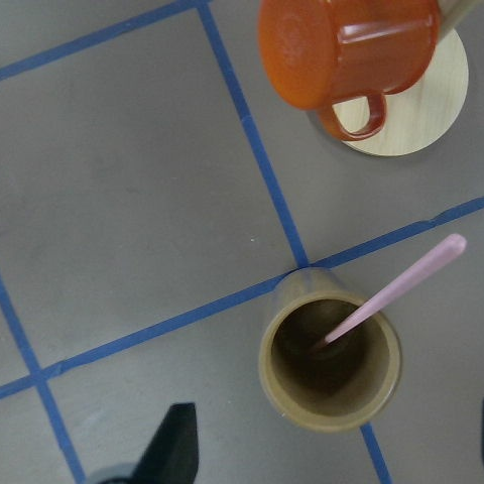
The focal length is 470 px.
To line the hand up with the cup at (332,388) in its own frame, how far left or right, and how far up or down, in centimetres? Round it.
right by 1 cm, down by 6 cm
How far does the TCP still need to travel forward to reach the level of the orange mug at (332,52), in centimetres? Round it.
approx. 7 cm
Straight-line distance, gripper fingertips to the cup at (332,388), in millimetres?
approx. 172 mm
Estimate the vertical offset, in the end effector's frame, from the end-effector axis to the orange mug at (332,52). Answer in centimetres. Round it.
up by 14 cm
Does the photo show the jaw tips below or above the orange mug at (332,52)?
below
